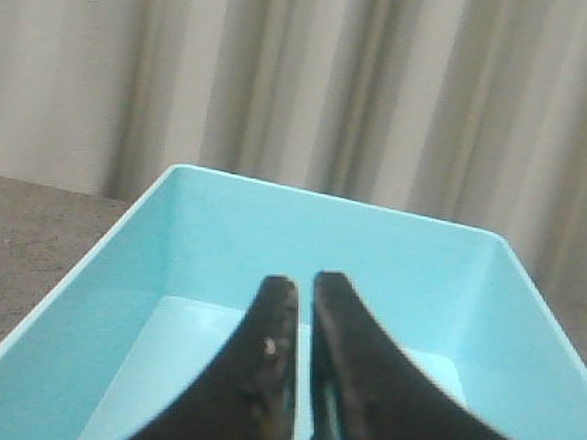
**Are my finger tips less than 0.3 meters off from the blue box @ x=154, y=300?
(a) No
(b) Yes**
a

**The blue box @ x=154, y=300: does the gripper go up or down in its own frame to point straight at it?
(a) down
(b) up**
a

